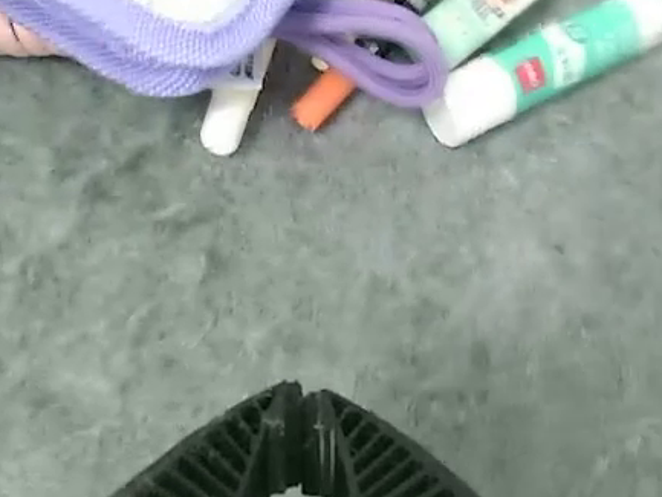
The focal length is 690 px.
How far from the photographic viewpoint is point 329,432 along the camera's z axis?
0.120 meters

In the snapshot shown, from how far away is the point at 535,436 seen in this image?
8.25 inches

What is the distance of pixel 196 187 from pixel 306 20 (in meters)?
0.056

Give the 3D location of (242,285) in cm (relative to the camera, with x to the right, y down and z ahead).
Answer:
(-2.6, 1.1, 20.4)

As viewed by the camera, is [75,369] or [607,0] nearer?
[75,369]

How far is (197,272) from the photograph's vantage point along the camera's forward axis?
7.96 inches

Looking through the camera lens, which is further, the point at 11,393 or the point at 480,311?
the point at 480,311

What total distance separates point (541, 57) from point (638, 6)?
0.133 feet

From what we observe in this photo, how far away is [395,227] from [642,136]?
0.092 meters

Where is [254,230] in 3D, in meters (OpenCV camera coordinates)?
(-0.023, -0.005, 0.206)

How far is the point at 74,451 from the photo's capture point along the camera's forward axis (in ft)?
0.625

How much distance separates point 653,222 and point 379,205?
93 mm

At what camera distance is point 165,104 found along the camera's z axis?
209 millimetres

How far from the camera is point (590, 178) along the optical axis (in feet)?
0.741

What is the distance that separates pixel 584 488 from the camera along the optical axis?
0.209 m

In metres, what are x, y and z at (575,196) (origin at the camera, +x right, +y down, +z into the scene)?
(0.080, -0.017, 0.224)

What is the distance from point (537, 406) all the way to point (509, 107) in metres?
0.093

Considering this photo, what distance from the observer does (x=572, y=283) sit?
0.719 feet

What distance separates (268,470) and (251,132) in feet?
0.392

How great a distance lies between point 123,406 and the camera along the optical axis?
0.636ft

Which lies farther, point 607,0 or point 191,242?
point 607,0
